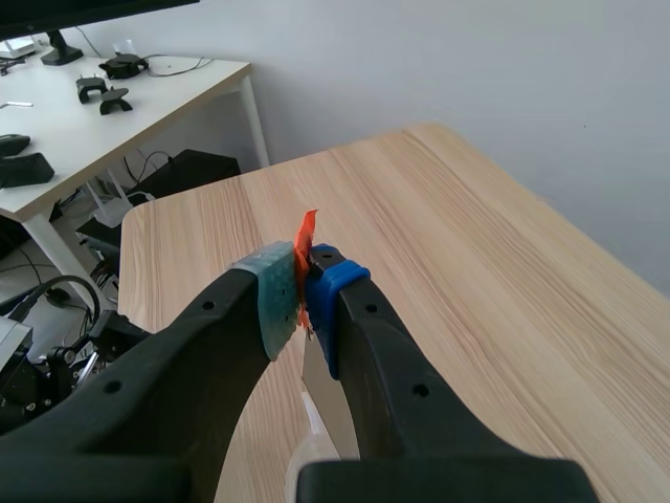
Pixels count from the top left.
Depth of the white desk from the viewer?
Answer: 88.0 cm.
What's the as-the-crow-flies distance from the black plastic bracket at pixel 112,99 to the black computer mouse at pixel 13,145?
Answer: 23.2 cm.
